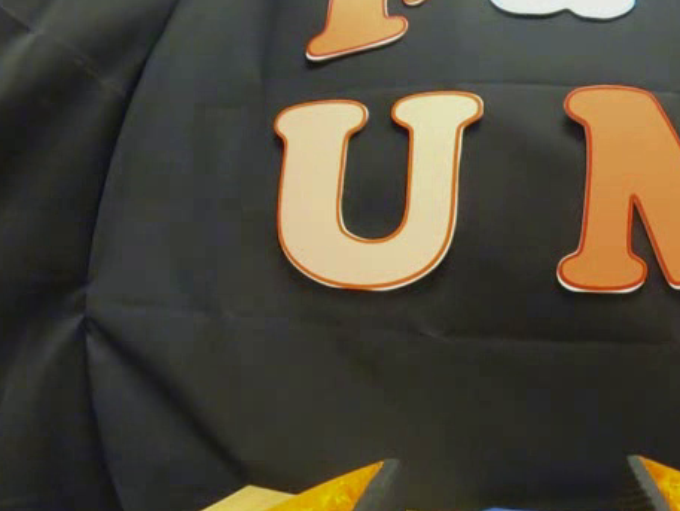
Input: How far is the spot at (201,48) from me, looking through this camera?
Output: 779 millimeters
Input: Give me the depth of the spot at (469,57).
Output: 633 millimeters
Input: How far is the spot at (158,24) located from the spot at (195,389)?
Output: 751 millimeters
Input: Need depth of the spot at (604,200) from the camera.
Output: 527 millimeters
